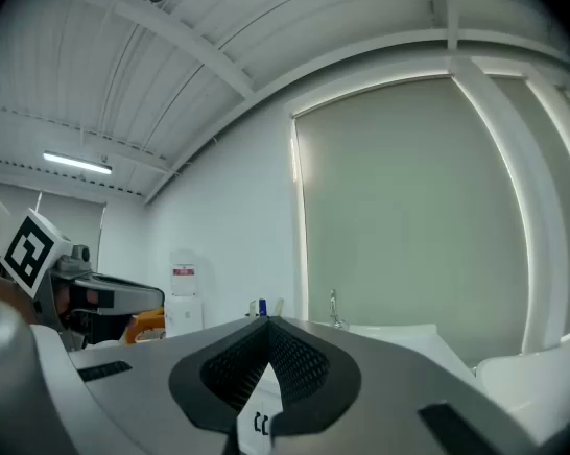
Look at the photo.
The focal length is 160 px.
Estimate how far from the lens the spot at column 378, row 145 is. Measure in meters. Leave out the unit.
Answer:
0.929
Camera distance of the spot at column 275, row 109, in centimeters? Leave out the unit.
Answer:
132.0
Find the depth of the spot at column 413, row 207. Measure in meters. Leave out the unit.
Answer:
0.769
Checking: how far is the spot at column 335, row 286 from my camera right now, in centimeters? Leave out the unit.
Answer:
90.5
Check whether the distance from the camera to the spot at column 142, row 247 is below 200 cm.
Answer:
no
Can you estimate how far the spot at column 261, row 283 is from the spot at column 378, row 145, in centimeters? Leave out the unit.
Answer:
122.1
